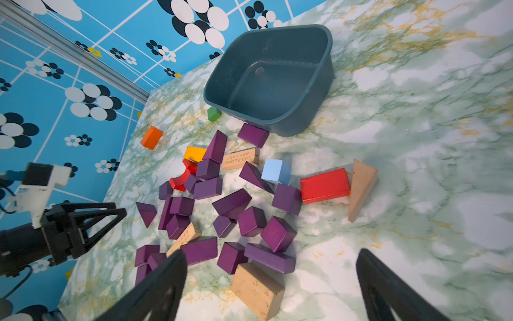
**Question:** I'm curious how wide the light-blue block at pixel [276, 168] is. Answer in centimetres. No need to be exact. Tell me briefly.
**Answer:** Probably around 4 centimetres.

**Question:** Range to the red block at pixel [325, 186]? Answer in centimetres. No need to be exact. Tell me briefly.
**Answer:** Estimated at 23 centimetres.

